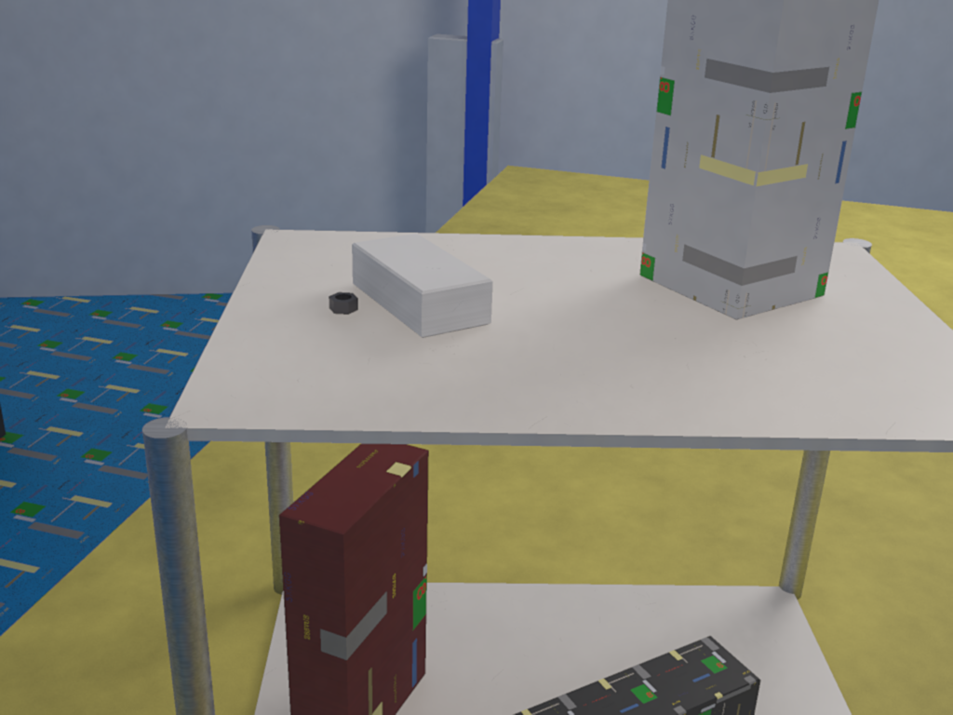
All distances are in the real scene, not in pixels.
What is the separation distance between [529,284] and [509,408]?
14.5 cm

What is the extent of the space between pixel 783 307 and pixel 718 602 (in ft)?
0.908

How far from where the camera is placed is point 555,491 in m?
0.875

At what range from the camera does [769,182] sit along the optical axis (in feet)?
1.648

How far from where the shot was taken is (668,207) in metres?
0.551

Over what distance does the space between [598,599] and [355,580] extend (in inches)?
9.95

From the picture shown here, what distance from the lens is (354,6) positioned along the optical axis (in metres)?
2.735

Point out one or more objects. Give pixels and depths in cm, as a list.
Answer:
- nut [343,303]: 51.6 cm
- box [357,584]: 54.4 cm

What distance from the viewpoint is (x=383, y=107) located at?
2.856m

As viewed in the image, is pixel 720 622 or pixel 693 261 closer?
pixel 693 261

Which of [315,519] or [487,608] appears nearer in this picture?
[315,519]

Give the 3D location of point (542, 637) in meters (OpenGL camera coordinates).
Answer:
(0.044, -0.187, -0.699)

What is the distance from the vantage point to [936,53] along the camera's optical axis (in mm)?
2999

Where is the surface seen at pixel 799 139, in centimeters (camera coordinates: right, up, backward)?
(15.5, 10.5, -50.3)

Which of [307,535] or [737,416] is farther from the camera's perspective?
[307,535]

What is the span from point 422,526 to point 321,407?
197 millimetres

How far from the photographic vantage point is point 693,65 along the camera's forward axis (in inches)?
20.27

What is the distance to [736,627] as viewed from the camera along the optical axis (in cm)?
71.5
